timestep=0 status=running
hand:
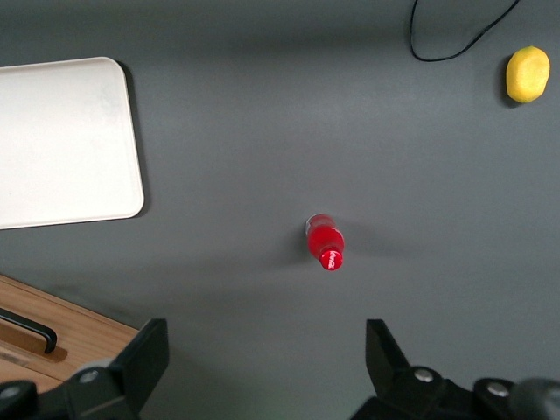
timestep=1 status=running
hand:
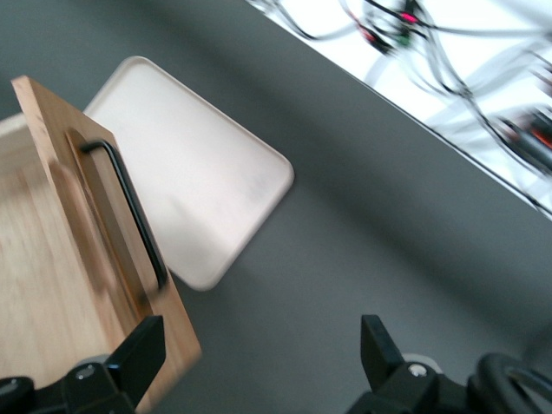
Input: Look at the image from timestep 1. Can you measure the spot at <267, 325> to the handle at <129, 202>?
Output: Taking depth into account, the spot at <267, 325> and the handle at <129, 202> are 350 mm apart.
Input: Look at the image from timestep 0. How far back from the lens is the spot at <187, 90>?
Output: Looking through the camera, the spot at <187, 90> is about 571 mm away.
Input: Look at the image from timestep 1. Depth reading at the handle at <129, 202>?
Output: Relative to the camera, the handle at <129, 202> sits at a depth of 303 mm.
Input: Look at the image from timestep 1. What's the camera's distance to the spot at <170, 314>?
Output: In camera coordinates, the spot at <170, 314> has a depth of 330 mm.
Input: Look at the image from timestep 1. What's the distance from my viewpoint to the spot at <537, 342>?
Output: By my estimate, the spot at <537, 342> is 528 mm from the camera.
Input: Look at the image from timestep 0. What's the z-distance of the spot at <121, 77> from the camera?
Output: The scene depth at the spot at <121, 77> is 568 mm.
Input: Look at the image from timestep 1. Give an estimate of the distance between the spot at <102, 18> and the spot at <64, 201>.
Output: The Euclidean distance from the spot at <102, 18> to the spot at <64, 201> measures 560 mm.
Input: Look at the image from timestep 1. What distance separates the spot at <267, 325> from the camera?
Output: The spot at <267, 325> has a depth from the camera of 562 mm.
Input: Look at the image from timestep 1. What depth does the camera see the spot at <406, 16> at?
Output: The photo places the spot at <406, 16> at a depth of 591 mm.
